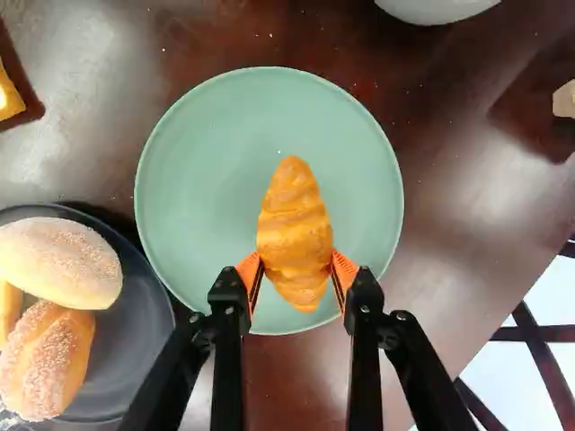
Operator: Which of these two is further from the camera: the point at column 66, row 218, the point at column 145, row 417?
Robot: the point at column 66, row 218
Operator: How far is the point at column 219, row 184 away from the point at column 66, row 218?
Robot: ~6.2 inches
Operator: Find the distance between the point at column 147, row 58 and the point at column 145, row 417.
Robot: ~10.5 inches
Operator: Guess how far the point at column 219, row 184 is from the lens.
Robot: ~7.8 inches
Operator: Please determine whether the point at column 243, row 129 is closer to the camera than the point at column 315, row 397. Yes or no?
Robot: yes
